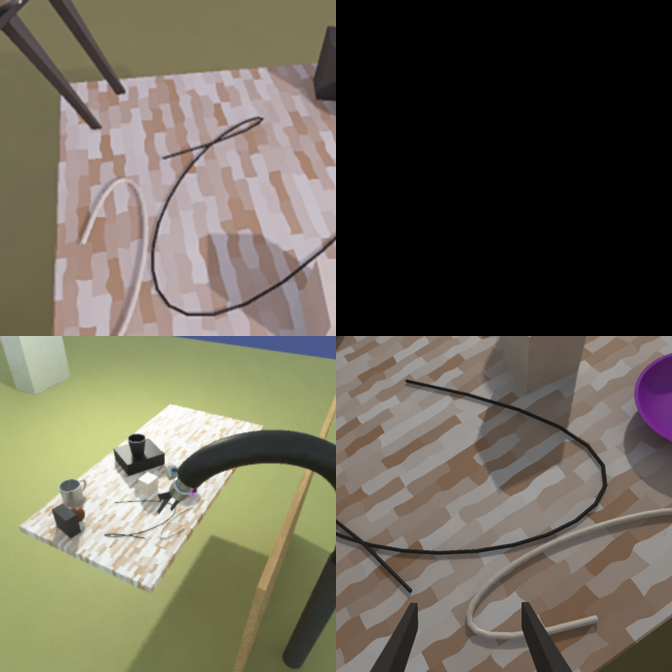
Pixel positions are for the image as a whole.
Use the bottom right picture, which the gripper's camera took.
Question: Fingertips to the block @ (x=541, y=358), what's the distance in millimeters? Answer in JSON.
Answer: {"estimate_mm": 240}

